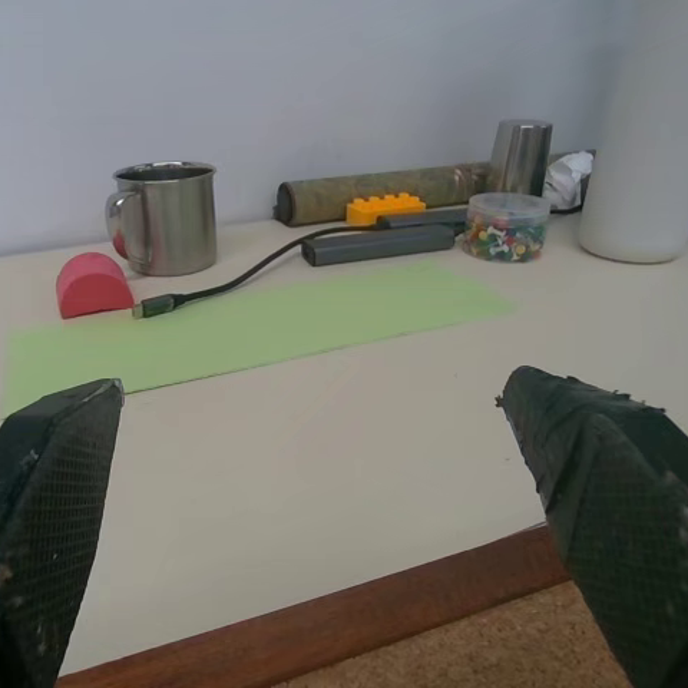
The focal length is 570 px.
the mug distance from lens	43 cm
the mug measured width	8 cm
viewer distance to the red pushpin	38 cm
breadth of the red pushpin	5 cm
